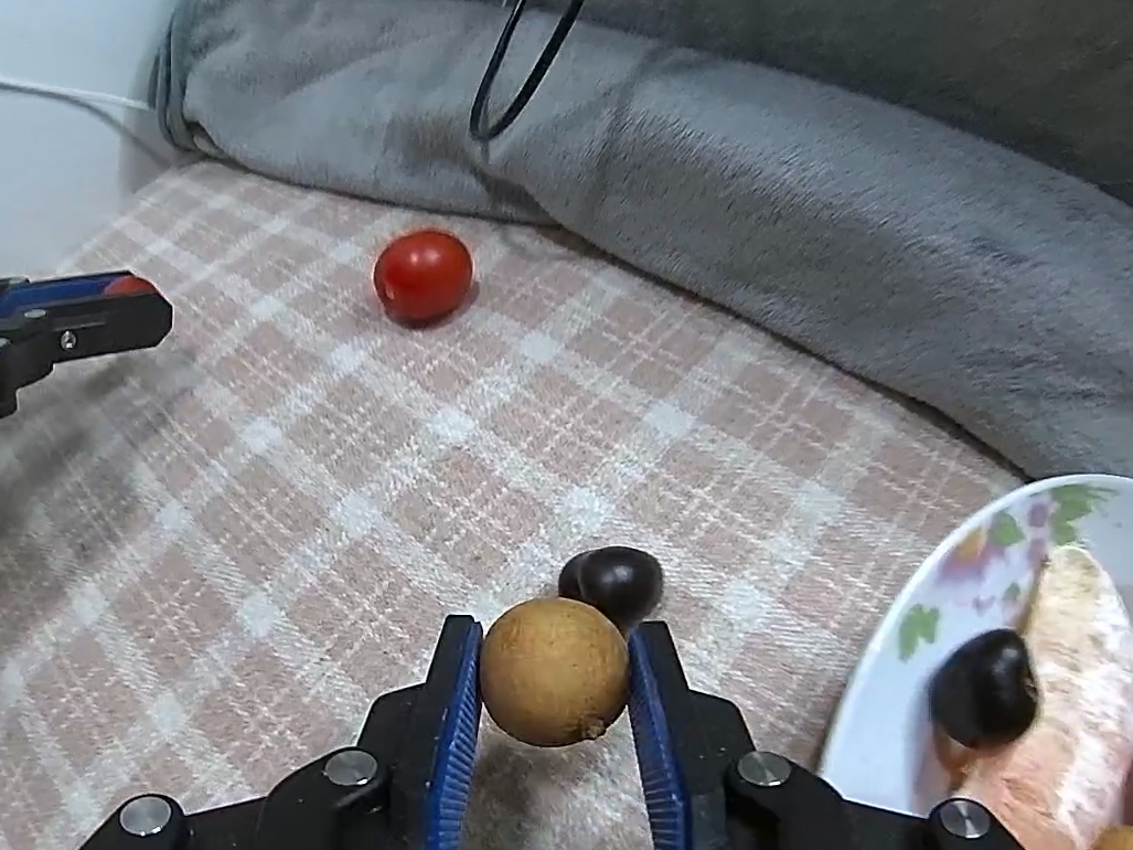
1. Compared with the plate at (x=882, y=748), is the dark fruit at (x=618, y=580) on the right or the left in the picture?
left
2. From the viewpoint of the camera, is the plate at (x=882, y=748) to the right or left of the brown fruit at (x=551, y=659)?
right
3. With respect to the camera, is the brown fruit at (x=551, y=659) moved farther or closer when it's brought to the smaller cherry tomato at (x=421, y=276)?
farther
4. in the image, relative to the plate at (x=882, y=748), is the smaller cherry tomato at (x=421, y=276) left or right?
left
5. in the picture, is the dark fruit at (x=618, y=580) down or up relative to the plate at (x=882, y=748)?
up
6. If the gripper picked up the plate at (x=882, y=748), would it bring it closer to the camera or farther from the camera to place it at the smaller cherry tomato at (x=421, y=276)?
farther
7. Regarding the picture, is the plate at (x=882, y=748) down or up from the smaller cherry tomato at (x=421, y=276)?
down
